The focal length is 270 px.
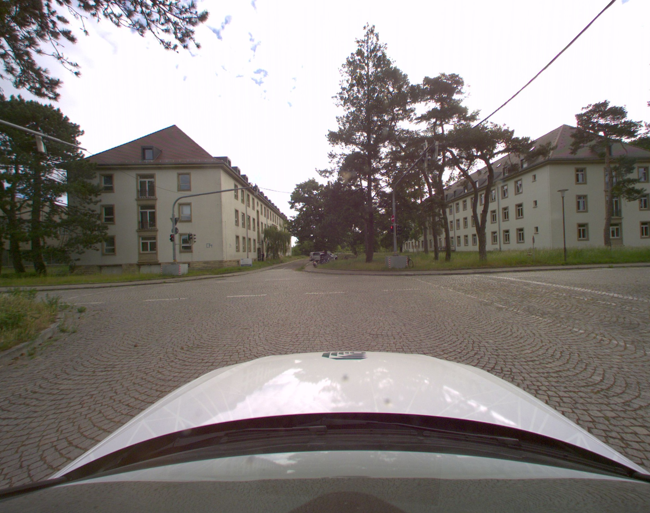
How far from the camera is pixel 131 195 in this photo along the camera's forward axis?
3139cm

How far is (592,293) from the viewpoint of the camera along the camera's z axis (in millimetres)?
8169

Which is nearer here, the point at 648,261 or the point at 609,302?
the point at 609,302

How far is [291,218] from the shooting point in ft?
131

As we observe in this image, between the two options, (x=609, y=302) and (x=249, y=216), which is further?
(x=249, y=216)

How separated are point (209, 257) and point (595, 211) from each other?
4730 cm

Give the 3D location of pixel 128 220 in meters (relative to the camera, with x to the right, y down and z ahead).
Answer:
(-21.98, -4.05, 31.42)

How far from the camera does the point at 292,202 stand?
40.1 m

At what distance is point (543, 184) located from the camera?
32635mm

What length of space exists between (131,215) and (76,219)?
6.33 m

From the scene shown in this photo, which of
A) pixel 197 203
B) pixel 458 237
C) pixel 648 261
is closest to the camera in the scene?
pixel 648 261

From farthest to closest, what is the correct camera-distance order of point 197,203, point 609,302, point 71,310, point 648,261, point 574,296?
1. point 197,203
2. point 648,261
3. point 71,310
4. point 574,296
5. point 609,302

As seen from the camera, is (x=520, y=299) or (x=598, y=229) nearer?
(x=520, y=299)

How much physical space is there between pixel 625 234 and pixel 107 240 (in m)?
59.3

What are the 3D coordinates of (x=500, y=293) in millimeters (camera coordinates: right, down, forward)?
(5976, 1249, 8795)

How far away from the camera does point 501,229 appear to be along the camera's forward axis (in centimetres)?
4109

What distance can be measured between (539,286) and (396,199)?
55.0 ft

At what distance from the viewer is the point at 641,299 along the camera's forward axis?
7.02 metres

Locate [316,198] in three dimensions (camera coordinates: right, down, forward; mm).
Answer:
(-1175, -8426, 39087)

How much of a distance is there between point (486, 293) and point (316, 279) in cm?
912

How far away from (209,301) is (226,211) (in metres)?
25.5

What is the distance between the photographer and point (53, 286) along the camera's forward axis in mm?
17811

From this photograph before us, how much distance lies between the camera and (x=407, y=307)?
723cm
